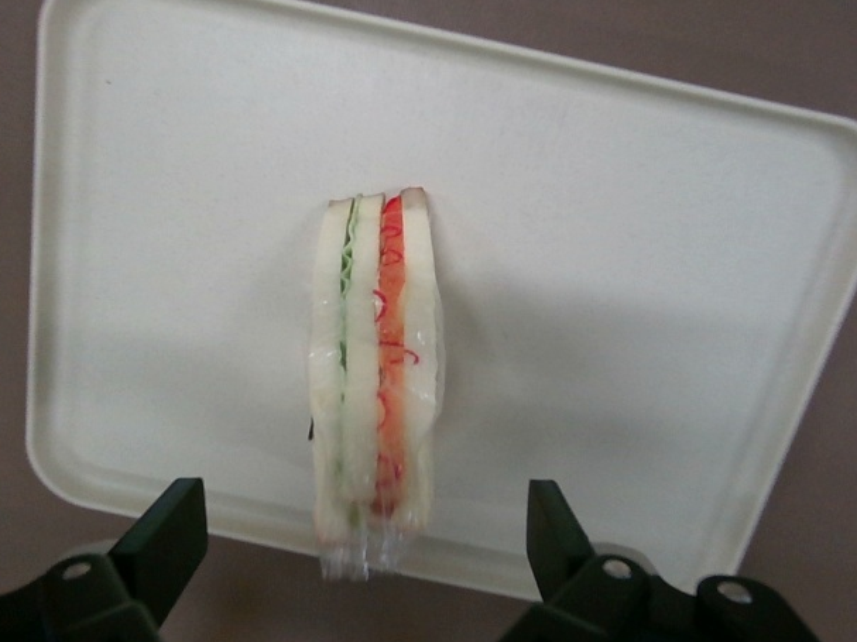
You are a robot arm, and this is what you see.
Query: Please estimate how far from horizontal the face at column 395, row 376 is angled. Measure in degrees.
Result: 28 deg
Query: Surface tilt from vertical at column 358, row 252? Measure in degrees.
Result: 40 deg
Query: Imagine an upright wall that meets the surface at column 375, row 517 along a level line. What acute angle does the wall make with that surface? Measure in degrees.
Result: 86 deg
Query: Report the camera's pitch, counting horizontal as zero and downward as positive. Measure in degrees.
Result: 75 deg
